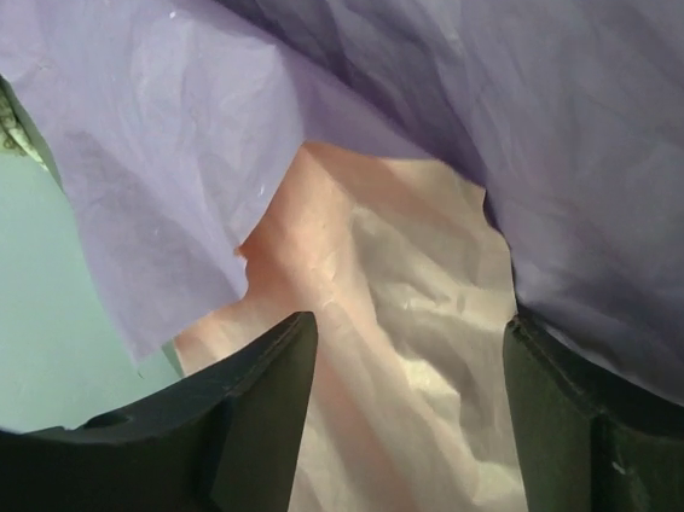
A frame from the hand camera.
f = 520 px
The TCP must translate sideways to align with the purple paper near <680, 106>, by 2.0 inches to the right.
